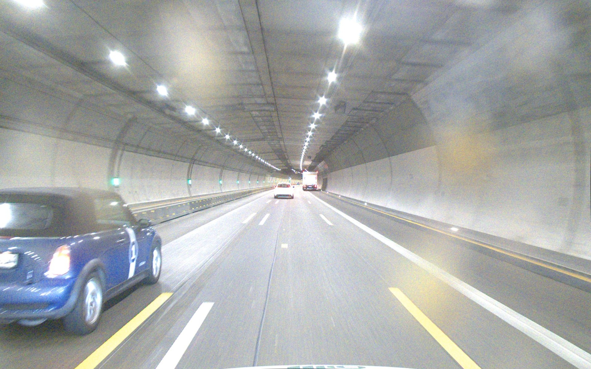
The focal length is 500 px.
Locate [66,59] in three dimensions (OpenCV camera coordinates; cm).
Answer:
(-696, -345, 1476)

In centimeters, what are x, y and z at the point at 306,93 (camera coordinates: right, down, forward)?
(27, -369, 2171)

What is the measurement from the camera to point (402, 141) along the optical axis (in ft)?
85.1

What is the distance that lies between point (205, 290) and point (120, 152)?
22.4 m

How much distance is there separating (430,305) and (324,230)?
375 inches

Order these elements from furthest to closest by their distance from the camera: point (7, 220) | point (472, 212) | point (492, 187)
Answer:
point (472, 212) → point (492, 187) → point (7, 220)

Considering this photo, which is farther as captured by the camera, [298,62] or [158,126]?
[158,126]

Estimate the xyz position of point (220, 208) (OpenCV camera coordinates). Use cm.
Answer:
(-451, 145, 2811)

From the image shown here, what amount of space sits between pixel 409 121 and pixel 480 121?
730 cm

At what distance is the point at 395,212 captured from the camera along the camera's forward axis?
25.2 meters

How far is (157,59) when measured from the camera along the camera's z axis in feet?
51.0

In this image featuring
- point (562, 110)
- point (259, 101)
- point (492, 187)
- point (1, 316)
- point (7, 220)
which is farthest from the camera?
point (259, 101)

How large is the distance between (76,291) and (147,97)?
59.6 ft

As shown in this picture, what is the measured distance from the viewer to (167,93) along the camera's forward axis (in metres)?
20.0

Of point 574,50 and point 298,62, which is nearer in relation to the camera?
point 574,50

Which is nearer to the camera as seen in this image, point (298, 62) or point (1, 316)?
point (1, 316)

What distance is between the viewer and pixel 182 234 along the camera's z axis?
565 inches

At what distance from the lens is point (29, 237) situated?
3840 millimetres

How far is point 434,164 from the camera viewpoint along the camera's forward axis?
840 inches

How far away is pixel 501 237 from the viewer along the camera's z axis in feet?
43.8

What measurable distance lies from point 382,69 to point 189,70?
6.66 m

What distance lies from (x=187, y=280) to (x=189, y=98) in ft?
52.7

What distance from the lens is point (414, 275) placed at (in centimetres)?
847
